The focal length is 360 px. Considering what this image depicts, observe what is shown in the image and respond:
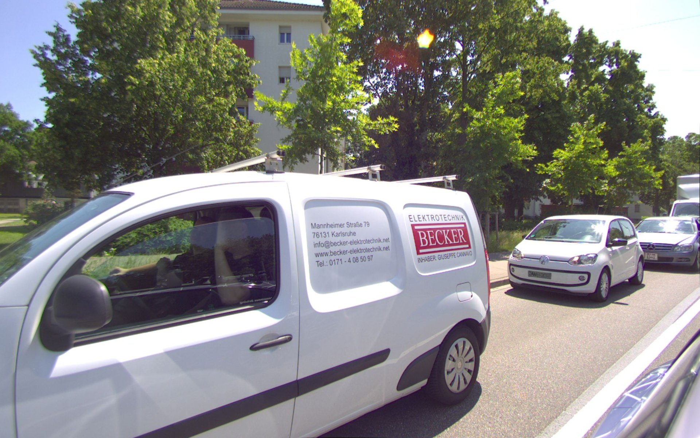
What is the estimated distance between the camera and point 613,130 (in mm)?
32602

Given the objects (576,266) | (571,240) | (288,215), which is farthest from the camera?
(571,240)

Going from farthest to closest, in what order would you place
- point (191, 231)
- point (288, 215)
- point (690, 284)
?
point (690, 284) > point (288, 215) > point (191, 231)

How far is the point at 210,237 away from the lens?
1.82 metres

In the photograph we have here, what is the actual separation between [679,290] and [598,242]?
7.42ft

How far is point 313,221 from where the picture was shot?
217 centimetres

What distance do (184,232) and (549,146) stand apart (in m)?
26.7

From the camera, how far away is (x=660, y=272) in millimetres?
9044

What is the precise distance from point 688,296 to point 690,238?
178 inches

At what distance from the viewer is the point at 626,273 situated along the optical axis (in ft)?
22.8

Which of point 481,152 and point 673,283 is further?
point 481,152

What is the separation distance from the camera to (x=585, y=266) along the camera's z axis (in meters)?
6.10

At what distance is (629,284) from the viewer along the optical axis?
7591 mm

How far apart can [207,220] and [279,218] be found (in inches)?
20.4

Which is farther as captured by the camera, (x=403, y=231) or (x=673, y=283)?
(x=673, y=283)

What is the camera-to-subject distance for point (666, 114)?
34254 mm

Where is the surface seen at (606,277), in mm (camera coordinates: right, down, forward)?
(4479, 1033, 6200)

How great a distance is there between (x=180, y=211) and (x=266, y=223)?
580 mm

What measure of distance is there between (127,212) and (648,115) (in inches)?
1710

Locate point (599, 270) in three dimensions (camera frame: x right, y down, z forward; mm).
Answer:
(4258, 889, 6056)

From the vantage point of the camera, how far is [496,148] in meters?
12.7

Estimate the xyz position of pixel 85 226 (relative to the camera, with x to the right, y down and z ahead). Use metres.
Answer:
(-1.08, 0.05, 1.51)

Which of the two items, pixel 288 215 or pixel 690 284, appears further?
pixel 690 284
